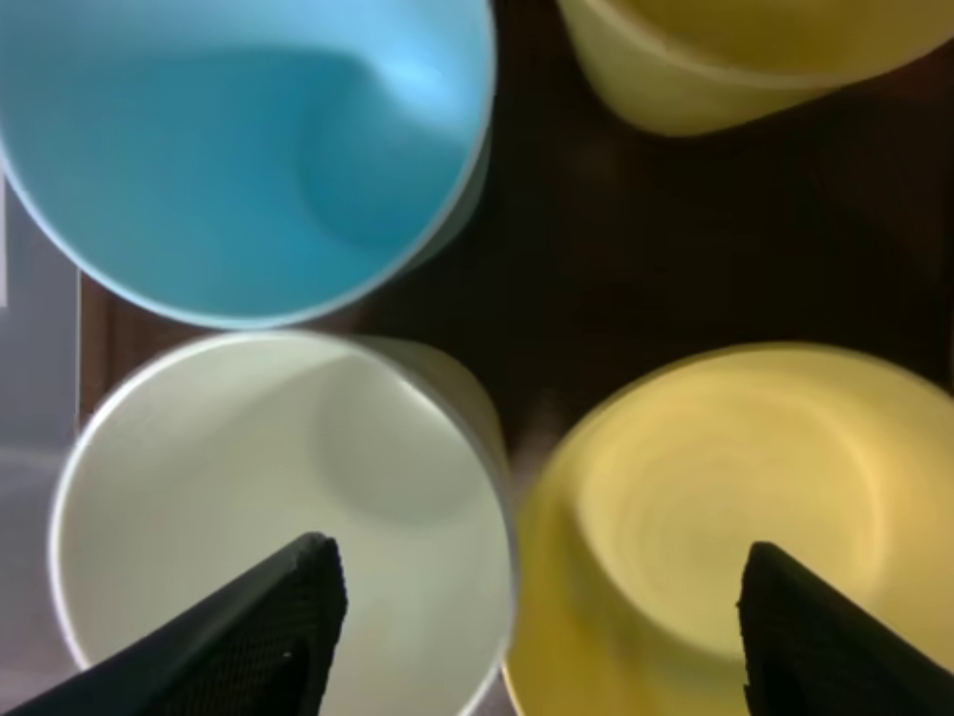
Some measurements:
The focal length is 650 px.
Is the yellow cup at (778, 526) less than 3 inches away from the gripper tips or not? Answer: nope
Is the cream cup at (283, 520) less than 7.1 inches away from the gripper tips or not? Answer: yep
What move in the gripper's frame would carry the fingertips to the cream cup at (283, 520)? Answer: left: 2.5 inches, down: 1.3 inches, forward: 2.3 inches
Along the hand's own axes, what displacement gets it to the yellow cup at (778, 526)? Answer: right: 2.7 inches, down: 1.9 inches, forward: 2.9 inches
